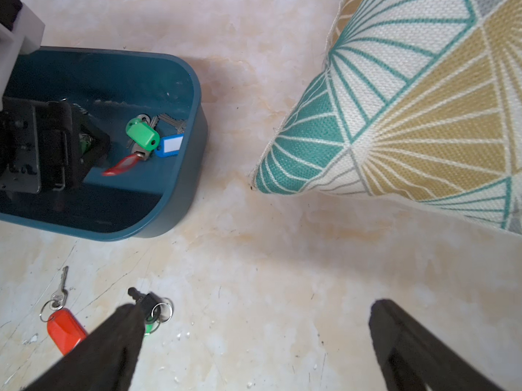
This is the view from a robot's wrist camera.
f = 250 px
From the hand camera's perspective, the red tag at <65, 330> is offset from the gripper centerline by 123mm down.
In the end effector's own frame, reaching the green-tagged key at <138, 131> takes a move of 130mm left, 13mm up and 203mm forward.
The along-axis distance from the fingertips to the red tag at <65, 330> works out to 78mm.
Aligning the fingers with the pillow at <447, 111>, as seen in the wrist camera, takes a vertical move of 62mm up.
In the gripper's forward direction, the gap from the tips to the pillow at <447, 111> measures 63mm.
To line the gripper up with the pillow at <447, 111>, it needs to move 96mm right.
